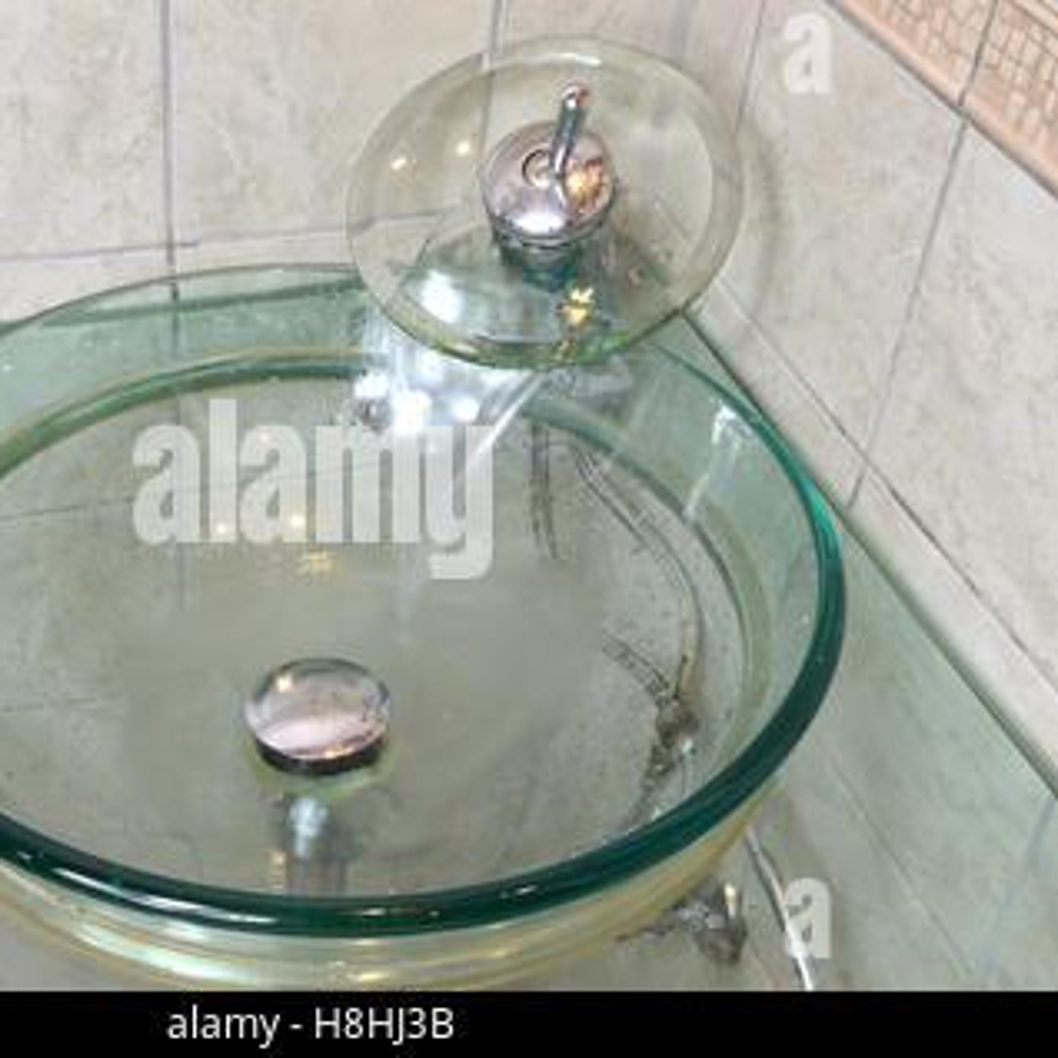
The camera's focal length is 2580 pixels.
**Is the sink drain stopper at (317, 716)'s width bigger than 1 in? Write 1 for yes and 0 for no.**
1

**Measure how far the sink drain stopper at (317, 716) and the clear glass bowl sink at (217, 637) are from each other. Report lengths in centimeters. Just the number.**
8.2

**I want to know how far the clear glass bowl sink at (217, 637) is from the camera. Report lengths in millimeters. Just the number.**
1164

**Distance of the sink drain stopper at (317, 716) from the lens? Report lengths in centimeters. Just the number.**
110.3

